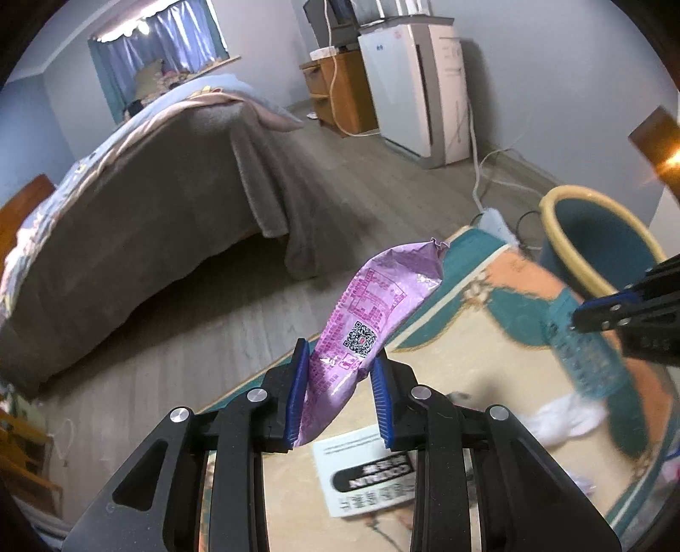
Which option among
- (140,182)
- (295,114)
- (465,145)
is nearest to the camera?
(140,182)

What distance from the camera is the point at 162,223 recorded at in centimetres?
48.3

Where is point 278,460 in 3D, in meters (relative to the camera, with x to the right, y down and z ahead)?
(-0.055, 0.160, 0.188)

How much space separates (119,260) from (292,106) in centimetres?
269.7

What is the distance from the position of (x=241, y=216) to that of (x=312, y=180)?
1.853 ft

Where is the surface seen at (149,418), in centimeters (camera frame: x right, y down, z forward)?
(-49.1, 35.5, 46.9)

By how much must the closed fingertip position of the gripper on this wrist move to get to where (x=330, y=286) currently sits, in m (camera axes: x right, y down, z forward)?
(-0.024, -0.020, 0.490)

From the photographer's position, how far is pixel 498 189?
2.362 feet

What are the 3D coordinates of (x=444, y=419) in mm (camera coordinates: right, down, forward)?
(29, 39, 61)

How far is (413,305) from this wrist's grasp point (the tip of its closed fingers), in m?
0.048

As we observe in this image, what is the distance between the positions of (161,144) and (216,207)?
197 millimetres

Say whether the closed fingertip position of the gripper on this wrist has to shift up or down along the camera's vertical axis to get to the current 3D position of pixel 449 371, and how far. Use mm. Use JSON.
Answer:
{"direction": "down", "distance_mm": 46}

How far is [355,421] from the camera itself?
201 millimetres

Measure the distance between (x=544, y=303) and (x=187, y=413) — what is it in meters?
0.300

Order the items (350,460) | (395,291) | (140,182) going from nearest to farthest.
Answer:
(395,291) < (350,460) < (140,182)

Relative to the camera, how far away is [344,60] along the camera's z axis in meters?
0.978

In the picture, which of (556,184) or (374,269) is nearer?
(374,269)

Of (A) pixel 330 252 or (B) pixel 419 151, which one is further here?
(B) pixel 419 151

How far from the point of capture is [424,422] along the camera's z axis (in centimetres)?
6.6

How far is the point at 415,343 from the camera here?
0.230 m

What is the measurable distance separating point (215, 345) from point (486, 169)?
1.061m

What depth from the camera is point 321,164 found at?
44.03 inches

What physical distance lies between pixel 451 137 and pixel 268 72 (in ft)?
8.010

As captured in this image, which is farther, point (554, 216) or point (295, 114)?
point (295, 114)

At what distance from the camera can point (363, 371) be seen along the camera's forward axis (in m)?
0.101

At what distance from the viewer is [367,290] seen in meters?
0.107

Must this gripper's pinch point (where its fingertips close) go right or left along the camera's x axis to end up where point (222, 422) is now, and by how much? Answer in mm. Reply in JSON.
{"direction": "left", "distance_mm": 32}
